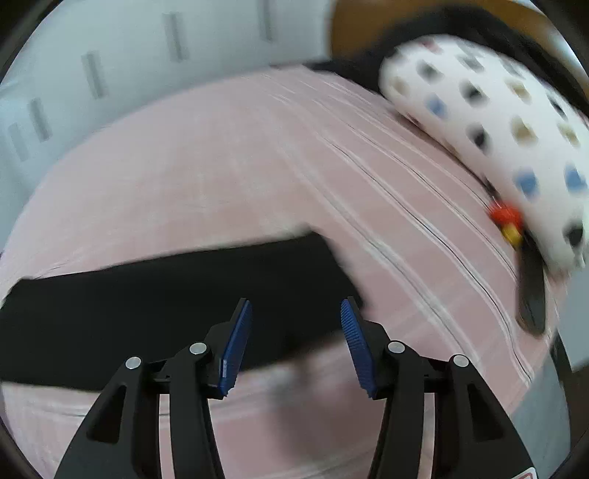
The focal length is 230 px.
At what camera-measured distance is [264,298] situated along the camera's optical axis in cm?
22.0

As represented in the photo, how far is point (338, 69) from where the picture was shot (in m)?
0.809

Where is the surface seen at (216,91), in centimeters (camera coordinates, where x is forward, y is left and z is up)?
(82.6, 37.1, 73.1)

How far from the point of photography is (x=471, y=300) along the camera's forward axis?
199mm

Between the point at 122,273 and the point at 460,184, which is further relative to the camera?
the point at 460,184

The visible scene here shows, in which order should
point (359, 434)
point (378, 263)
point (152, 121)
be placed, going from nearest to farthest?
1. point (359, 434)
2. point (378, 263)
3. point (152, 121)

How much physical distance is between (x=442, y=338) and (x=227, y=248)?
0.848ft

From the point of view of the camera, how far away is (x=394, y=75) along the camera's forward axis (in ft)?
1.275

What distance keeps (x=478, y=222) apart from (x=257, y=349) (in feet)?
1.175

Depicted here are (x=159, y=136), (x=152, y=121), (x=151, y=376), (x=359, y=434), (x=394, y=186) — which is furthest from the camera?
(x=152, y=121)

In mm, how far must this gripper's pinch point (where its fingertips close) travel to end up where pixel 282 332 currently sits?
82

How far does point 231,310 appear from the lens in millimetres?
213

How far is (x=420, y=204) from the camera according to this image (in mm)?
296

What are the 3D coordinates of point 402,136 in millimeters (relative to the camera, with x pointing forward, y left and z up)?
(444, -249, 262)

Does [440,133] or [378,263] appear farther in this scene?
[440,133]

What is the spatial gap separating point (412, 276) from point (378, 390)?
191 mm

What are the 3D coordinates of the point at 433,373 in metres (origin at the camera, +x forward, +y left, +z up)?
(0.063, -0.051, -0.047)

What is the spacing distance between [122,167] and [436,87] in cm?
75.9

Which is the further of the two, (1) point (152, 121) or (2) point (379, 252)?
(1) point (152, 121)

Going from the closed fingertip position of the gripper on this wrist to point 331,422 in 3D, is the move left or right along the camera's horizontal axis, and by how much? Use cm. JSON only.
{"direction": "right", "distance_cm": 2.8}

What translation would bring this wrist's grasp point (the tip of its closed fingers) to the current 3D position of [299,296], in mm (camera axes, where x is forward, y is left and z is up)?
(91, -2, -11)

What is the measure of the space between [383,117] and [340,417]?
0.655 metres

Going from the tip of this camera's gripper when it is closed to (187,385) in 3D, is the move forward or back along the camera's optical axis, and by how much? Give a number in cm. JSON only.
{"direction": "back", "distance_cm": 7.3}

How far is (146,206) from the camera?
32.2 centimetres

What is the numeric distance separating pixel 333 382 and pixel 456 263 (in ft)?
0.661

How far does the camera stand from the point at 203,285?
0.231 meters

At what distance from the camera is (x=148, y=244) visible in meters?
0.271
